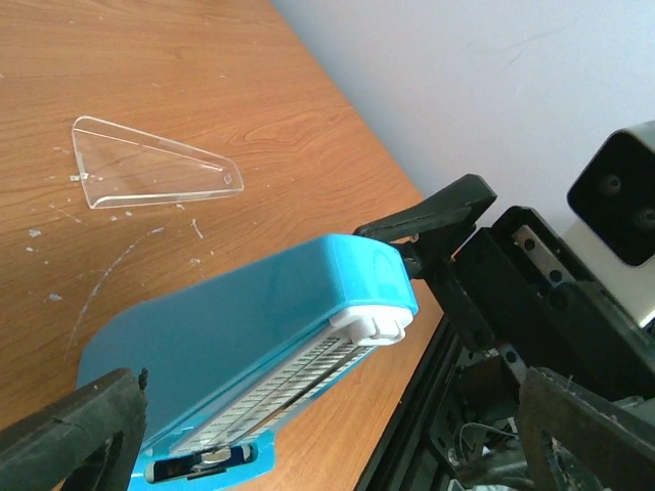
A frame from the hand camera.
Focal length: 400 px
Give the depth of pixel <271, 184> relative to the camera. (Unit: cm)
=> 43.6 cm.
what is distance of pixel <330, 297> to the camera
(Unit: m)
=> 0.117 m.
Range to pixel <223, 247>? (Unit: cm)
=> 35.0 cm.
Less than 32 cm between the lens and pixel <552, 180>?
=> No.
